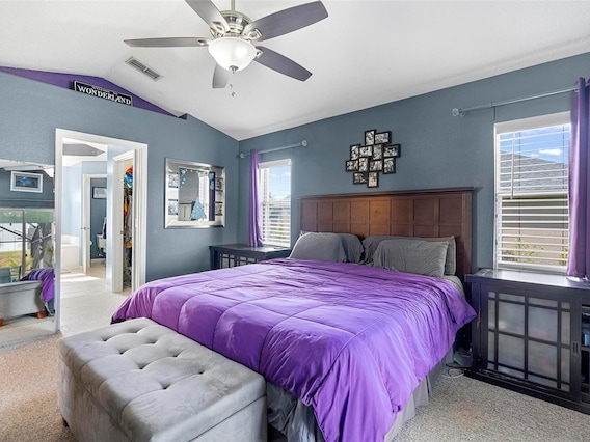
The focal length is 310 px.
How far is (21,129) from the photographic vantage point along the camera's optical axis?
3.22 m

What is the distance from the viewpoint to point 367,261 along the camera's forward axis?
345 centimetres

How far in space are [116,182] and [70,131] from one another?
1.84m

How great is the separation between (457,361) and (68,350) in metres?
2.91

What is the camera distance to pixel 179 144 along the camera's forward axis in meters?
4.60

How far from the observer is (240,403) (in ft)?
4.45

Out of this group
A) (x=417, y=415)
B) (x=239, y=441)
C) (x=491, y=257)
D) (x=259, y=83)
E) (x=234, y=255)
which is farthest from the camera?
(x=234, y=255)

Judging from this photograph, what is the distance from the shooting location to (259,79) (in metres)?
3.52

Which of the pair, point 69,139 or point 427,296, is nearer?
point 427,296

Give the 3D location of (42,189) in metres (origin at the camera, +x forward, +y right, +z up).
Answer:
(3.36, -2.71, 0.34)

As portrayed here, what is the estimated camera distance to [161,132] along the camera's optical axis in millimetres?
4403

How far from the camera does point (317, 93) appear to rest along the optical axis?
3654mm

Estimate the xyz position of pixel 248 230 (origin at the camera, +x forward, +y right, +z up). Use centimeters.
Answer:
(513, -76, -16)

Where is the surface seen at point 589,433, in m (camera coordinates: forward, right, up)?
(1.85, 1.79, -1.29)

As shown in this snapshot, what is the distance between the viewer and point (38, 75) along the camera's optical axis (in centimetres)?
338

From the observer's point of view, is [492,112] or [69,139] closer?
[492,112]

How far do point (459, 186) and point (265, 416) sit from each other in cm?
273

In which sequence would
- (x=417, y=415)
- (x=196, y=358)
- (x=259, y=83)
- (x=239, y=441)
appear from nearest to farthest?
(x=239, y=441)
(x=196, y=358)
(x=417, y=415)
(x=259, y=83)

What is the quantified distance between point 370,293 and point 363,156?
212cm

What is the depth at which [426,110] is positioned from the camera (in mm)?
3334

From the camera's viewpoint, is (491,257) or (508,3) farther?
(491,257)

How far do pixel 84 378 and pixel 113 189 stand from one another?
447 centimetres

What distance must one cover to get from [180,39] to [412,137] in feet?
8.19
